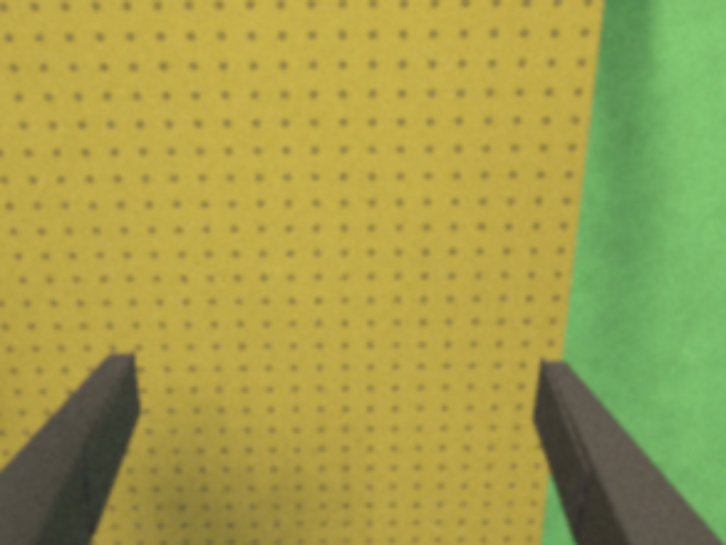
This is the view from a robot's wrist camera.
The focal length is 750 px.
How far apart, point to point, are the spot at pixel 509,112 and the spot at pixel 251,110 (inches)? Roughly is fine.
5 inches
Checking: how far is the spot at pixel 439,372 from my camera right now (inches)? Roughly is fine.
18 inches
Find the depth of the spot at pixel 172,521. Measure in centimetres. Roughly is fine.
51 centimetres
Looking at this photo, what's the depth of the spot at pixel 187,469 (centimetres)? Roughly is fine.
49 centimetres
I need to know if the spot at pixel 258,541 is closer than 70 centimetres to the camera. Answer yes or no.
Yes
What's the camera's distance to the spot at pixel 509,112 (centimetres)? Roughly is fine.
39 centimetres
